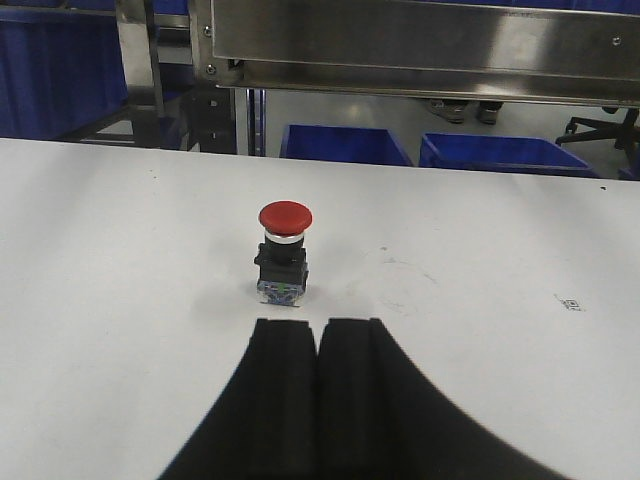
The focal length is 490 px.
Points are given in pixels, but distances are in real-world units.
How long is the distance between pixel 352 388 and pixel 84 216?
43.1 centimetres

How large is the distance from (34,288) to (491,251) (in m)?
0.377

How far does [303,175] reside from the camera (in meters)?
0.554

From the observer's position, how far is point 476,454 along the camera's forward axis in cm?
6.6

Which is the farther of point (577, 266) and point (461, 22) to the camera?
point (461, 22)

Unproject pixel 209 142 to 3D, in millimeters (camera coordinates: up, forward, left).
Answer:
(122, 732, 160)

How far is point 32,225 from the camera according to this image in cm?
43.8

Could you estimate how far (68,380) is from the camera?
0.302 m

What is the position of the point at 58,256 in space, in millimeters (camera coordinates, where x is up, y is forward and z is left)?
(-26, 404, 210)

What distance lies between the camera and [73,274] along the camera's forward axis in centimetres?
38.6

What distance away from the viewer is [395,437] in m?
0.073

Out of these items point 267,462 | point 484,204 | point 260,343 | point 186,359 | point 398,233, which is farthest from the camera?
point 484,204

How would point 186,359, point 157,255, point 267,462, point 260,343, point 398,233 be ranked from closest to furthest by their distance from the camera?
point 267,462 < point 260,343 < point 186,359 < point 157,255 < point 398,233

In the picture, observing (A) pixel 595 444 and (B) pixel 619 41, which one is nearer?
(A) pixel 595 444

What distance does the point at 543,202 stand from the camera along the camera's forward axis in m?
0.539

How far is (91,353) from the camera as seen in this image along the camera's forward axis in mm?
320

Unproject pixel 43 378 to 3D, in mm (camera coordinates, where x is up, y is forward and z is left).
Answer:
(-93, 302, 166)

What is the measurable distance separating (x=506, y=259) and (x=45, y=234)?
0.402 meters

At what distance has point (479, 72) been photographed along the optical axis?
553 mm

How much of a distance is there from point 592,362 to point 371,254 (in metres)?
0.182

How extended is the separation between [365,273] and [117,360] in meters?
0.196

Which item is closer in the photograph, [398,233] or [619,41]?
[398,233]

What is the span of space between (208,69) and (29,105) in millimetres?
241
